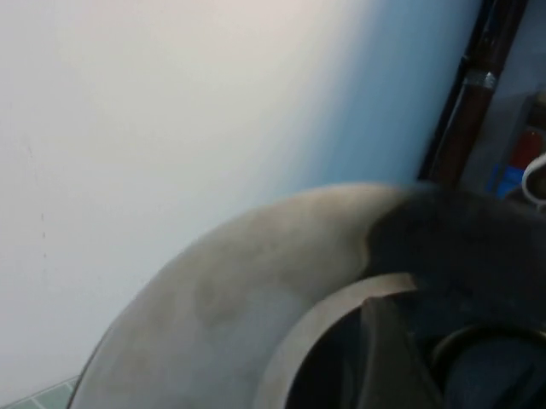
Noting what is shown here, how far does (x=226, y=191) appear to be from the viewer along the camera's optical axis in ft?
2.876

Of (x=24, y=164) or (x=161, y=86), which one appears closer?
(x=24, y=164)

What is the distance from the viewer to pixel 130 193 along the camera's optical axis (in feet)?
2.200

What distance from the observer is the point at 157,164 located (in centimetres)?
69.3

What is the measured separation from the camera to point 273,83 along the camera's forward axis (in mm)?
882

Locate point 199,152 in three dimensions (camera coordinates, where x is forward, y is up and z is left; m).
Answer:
(0.766, 0.089, 0.105)

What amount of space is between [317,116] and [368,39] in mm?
229

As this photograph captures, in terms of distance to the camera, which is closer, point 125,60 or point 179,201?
point 125,60

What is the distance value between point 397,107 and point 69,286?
107.2 cm

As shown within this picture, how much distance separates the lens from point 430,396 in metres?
0.076

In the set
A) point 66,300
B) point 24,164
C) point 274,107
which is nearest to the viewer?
point 24,164

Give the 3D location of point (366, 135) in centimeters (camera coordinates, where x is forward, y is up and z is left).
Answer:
(132.5, 19.7, -24.8)

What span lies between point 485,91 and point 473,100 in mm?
49

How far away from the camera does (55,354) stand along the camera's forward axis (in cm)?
67.0

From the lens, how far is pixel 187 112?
707 millimetres

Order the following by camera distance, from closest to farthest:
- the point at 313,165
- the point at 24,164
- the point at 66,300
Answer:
1. the point at 24,164
2. the point at 66,300
3. the point at 313,165

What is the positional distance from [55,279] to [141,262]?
152 mm

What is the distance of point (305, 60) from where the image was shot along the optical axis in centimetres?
95.1

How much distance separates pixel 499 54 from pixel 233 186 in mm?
1491

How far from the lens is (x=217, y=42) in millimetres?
709

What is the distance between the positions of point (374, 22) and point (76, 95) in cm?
79.9

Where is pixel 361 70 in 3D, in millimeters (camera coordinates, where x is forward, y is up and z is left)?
(1173, 321, -207)

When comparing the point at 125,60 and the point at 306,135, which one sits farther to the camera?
the point at 306,135
